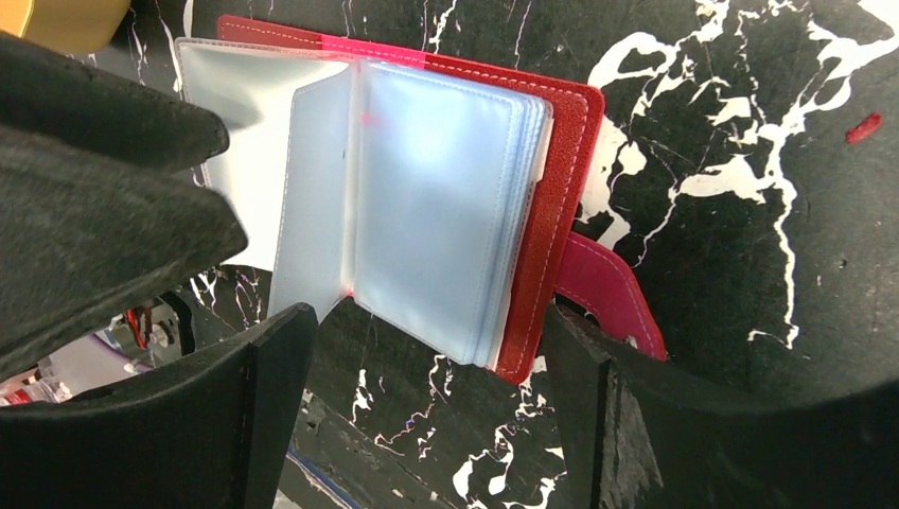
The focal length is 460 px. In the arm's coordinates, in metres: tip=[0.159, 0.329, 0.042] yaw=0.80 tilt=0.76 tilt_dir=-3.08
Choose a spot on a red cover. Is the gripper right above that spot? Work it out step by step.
Red cover: pixel (567, 159)
Going straight down, the gripper lands at: (453, 295)
Gap right in the picture ≈ 0.034 m
Gap up in the picture ≈ 0.050 m
Picture right, in the arm's axes = (cos(yaw), sin(yaw)) = (cos(0.80), sin(0.80)) = (0.697, 0.717)
Picture up, in the arm's axes = (-sin(yaw), cos(yaw)) = (-0.717, 0.697)
Move = gap right × picture right + gap up × picture up = 0.034 × (0.697, 0.717) + 0.050 × (-0.717, 0.697) = (-0.012, 0.059) m
Target = tip + move = (0.159, 0.329) + (-0.012, 0.059) = (0.147, 0.388) m
Distance to move = √((-0.012)² + 0.059²) = 0.060 m
Lined up (within 0.02 m)? 0.060 ≥ 0.02, so no
